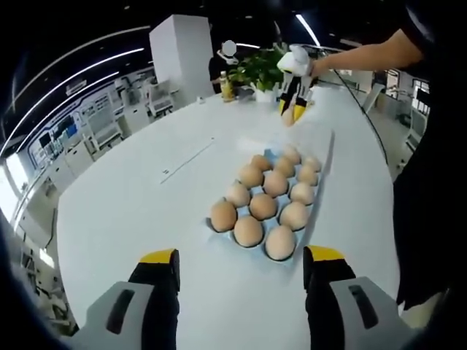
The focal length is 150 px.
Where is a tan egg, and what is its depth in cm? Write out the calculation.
Position in the image: (249, 233)
Opposite edges: (233, 231), (262, 231)
Span in the image = 262 - 233 = 29 px
Actual span ≈ 3.9 cm
Depth = focal length * actual span / span in the image = 150 * 3.9 / 29 = 20.2 cm
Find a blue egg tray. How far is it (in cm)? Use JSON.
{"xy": [271, 222], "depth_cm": 20.9}
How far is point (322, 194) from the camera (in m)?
0.271
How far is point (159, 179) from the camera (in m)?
0.374
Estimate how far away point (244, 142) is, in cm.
45.8
